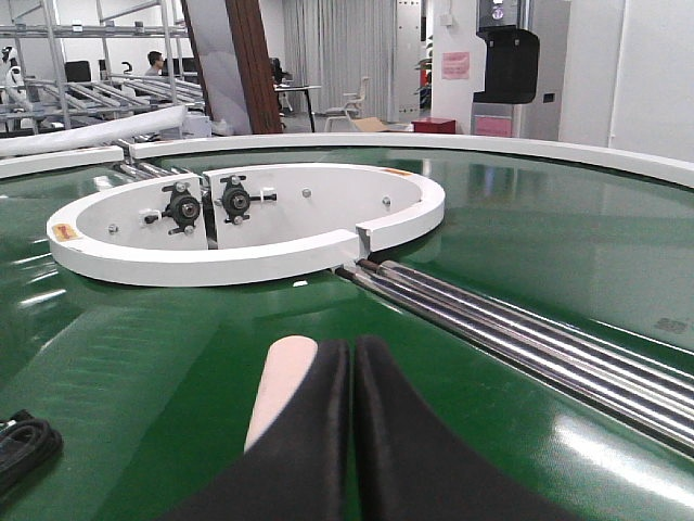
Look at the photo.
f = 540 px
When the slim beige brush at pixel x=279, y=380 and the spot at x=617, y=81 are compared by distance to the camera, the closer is the slim beige brush at pixel x=279, y=380.
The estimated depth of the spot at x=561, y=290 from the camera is 613 mm.
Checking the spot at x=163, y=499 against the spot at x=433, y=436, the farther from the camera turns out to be the spot at x=163, y=499.
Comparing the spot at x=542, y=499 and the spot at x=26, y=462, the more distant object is the spot at x=26, y=462.
